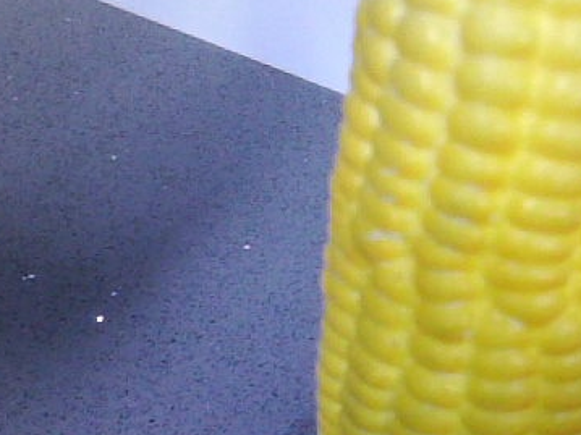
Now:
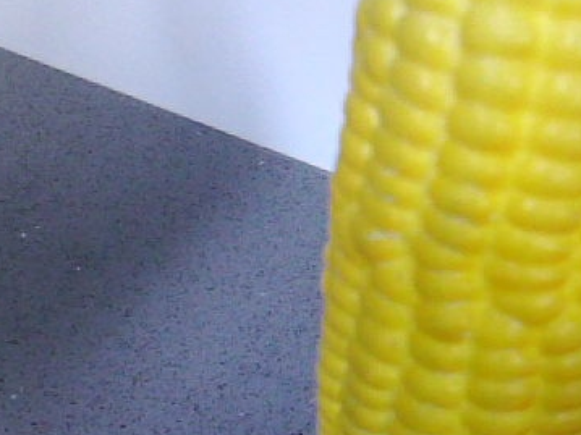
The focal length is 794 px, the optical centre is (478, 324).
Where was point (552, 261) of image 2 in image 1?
moved
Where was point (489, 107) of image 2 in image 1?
moved
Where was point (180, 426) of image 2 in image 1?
[262, 325]
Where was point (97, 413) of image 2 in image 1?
[188, 312]
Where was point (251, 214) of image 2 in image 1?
[314, 147]
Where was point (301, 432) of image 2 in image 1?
hidden
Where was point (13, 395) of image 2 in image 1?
[113, 295]
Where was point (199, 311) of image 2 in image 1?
[273, 229]
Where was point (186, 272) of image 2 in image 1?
[259, 196]
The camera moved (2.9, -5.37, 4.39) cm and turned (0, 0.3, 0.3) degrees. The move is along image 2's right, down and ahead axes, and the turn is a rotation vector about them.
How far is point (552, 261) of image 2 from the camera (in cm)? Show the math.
Match in image 1: it moved, so can't triangulate
Depth by eye ≈ 8.2 cm
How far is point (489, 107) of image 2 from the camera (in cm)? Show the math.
Match in image 1: it moved, so can't triangulate
Depth by eye ≈ 7.5 cm
